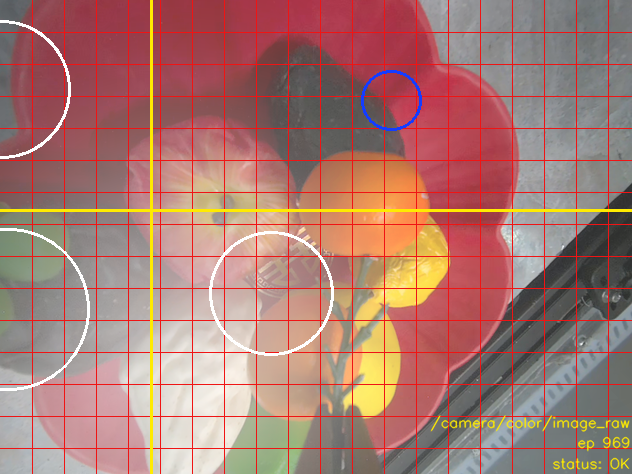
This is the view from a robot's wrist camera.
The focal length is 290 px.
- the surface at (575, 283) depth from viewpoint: 248 mm
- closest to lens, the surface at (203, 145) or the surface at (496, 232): the surface at (203, 145)
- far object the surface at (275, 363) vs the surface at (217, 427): the surface at (217, 427)
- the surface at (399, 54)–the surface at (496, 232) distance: 99 mm
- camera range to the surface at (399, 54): 132 mm
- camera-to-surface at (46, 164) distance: 117 mm
